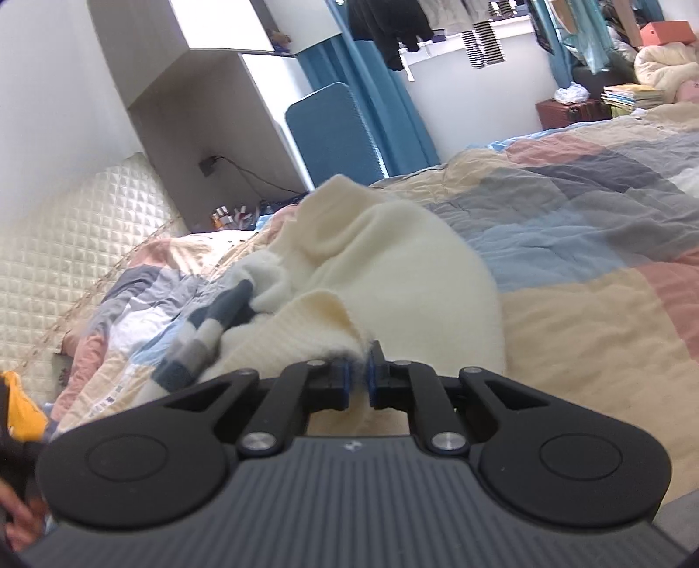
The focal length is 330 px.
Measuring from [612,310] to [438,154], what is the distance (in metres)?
2.13

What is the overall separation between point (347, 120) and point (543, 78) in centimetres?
150.9

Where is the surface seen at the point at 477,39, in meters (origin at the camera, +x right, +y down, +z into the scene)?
(0.644, -1.228, 1.317)

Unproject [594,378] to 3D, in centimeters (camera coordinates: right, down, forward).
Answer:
(16.8, 7.7, 17.4)

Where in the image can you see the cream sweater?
(393, 271)

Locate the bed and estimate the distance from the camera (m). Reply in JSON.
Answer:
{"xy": [589, 227], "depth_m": 0.310}

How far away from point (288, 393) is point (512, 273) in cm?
29.9

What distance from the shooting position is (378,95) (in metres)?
1.89

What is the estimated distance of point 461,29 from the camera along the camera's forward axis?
1.22 m

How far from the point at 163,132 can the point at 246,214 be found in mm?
622

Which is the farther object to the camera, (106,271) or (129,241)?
(129,241)

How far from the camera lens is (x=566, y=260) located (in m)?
0.29

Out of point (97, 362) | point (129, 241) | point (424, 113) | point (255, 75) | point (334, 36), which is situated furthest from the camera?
point (424, 113)

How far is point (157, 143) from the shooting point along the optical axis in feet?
3.98

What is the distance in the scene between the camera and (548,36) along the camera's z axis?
995 millimetres

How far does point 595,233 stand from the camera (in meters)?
0.29

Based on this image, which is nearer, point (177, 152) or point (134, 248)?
point (134, 248)

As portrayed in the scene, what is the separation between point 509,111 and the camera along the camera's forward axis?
1856 millimetres

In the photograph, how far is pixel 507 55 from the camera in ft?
5.39
